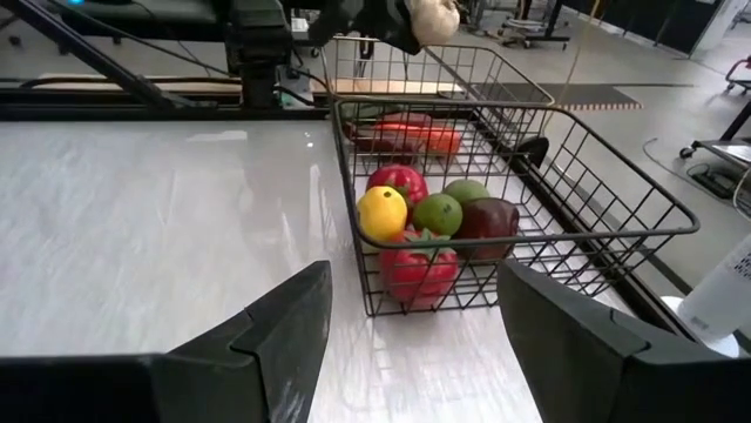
- the yellow lemon sideways correction (mm; positive means right): -10
- remaining fingertip advance to the yellow lemon (mm): 244
